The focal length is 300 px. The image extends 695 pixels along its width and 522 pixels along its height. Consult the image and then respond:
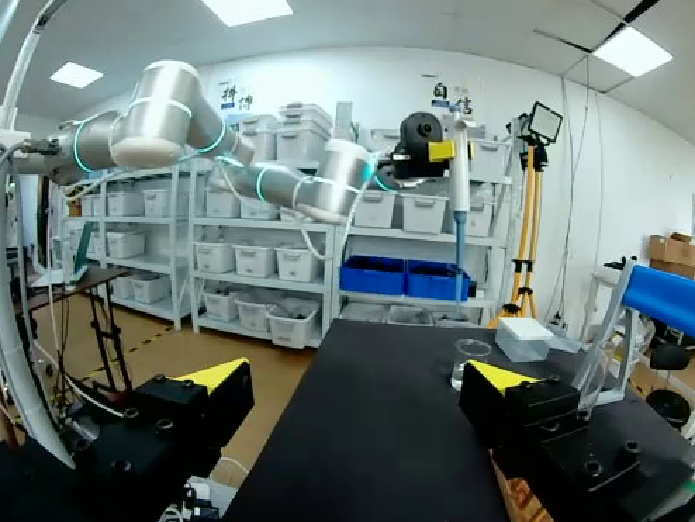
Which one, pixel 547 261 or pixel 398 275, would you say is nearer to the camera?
pixel 398 275

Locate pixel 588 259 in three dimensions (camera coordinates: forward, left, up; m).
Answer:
(2.169, -2.322, 0.011)

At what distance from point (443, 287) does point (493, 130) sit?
147.4 cm

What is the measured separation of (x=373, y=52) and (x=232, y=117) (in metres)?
1.439

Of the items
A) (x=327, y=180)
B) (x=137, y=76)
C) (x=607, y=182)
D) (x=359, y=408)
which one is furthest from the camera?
(x=137, y=76)

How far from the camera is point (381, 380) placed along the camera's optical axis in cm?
51.2

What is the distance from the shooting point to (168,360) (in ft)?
5.714

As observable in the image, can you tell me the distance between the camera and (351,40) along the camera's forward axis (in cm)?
211.5

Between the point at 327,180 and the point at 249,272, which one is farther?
the point at 249,272

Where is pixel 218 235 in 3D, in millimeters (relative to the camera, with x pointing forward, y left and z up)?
(2568, 1195, 233)

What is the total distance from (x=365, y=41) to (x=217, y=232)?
2213 mm

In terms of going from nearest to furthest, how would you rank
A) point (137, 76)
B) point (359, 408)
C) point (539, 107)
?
point (359, 408)
point (539, 107)
point (137, 76)

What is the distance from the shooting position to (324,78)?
229.9 cm

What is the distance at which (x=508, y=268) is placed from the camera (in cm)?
175.3

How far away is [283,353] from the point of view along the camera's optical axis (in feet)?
6.843

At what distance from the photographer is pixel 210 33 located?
185.6 centimetres

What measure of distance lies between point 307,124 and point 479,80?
159.5cm

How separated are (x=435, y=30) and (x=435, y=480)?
2705 millimetres

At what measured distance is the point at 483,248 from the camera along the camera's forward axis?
2290 mm

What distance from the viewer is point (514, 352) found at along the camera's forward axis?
565 mm

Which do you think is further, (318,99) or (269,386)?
(318,99)

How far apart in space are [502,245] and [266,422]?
1.778m

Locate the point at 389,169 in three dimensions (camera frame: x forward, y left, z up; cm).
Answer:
(52.2, -7.5, 16.7)
